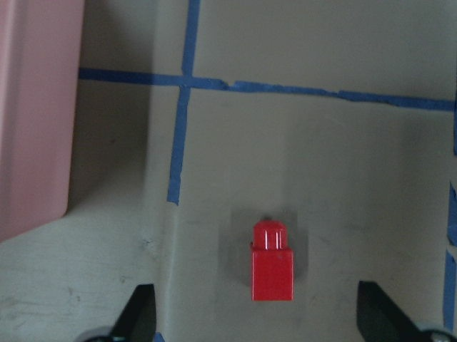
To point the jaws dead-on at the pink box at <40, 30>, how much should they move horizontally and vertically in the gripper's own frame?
Left 13.5 centimetres, up 14.2 centimetres

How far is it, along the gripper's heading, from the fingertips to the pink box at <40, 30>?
Approximately 6.9 centimetres

